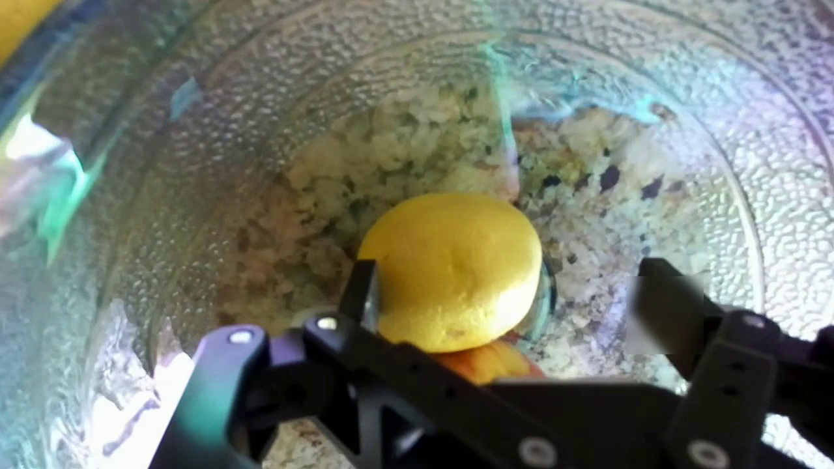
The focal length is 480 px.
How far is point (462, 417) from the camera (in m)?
0.077
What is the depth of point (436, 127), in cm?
19.3
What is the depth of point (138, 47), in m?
0.093
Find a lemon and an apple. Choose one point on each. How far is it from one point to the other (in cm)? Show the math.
Lemon: at (453, 245), depth ≈ 15.7 cm
Apple: at (490, 362), depth ≈ 17.1 cm
Offset in the image plane ≈ 4.5 cm
Depth offset = 17.1 - 15.7 = 1.4 cm
Straight-line distance = √(offset in the image plane² + depth offset²) = √(4.5² + 1.4²) = 4.7 cm
